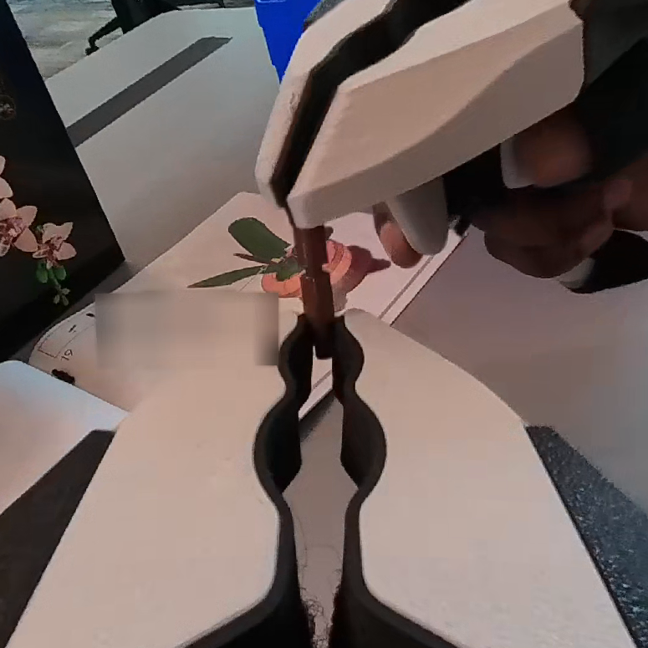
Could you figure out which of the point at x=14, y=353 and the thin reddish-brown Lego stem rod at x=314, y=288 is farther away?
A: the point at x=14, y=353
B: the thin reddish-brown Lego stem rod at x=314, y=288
A
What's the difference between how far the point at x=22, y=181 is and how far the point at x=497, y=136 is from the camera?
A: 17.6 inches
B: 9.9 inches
B
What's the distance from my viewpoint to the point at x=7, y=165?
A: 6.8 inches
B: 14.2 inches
B
